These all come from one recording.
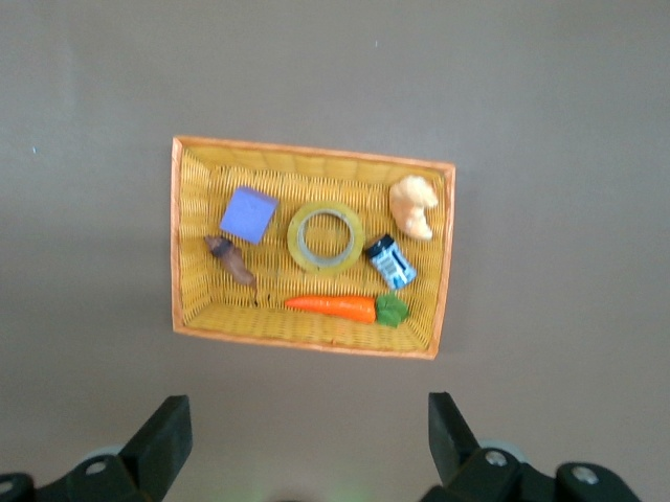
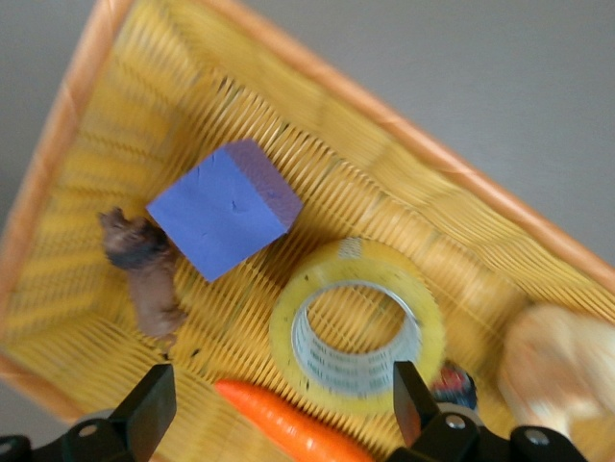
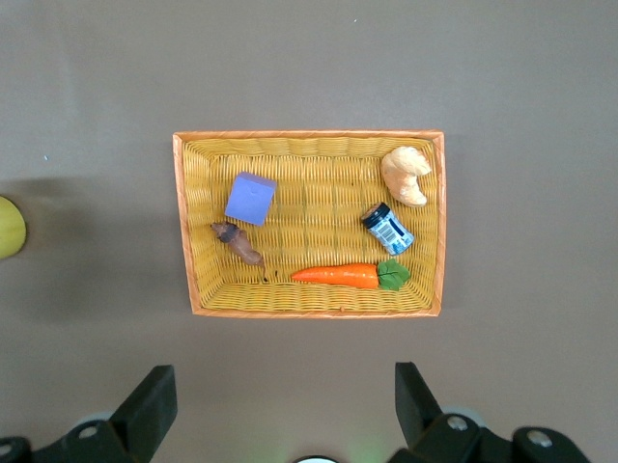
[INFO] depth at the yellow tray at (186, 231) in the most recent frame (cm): 55.9
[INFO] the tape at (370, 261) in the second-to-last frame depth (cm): 21.9
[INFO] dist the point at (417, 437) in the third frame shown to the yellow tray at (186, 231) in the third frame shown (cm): 50.0
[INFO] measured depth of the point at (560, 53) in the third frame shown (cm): 56.1
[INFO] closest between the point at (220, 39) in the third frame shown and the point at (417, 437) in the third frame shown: point at (417, 437) in the third frame shown
